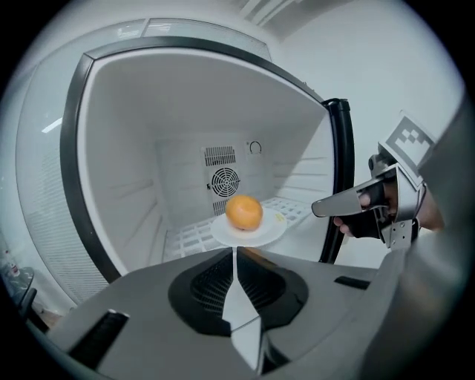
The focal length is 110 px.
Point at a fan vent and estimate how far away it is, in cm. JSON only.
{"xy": [225, 181], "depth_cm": 30.0}
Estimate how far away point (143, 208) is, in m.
0.129
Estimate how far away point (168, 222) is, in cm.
24.4
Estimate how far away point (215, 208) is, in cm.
31.0
